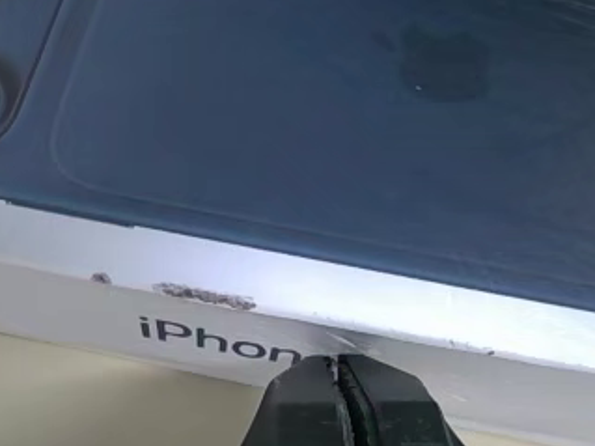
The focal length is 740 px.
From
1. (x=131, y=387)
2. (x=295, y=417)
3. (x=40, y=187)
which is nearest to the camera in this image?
(x=295, y=417)

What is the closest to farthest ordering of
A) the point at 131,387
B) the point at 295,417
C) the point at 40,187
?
1. the point at 295,417
2. the point at 40,187
3. the point at 131,387

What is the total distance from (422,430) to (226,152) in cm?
4.8

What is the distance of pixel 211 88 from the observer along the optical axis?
0.352ft

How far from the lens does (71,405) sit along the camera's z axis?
0.119 metres

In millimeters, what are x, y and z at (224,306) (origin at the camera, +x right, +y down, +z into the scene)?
(-9, 11, 92)

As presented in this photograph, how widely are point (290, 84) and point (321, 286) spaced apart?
32mm

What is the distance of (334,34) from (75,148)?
1.68 inches

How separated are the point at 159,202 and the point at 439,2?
57 mm

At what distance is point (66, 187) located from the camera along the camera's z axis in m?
0.097

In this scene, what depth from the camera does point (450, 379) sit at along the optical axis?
10.1 cm

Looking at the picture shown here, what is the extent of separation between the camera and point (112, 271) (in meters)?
0.092

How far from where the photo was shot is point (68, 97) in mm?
104

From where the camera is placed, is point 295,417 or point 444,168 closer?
point 295,417

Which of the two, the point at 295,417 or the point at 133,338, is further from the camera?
the point at 133,338

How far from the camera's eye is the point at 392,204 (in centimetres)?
10.1

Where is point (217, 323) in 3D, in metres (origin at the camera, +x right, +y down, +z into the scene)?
(-0.011, 0.013, 0.097)

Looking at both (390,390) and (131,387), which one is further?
(131,387)

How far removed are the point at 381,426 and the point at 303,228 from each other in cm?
3.2

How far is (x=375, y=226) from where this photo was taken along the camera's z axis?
9.8cm

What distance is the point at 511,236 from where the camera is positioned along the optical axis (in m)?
0.100

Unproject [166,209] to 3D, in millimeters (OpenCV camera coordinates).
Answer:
(-17, -2, 97)
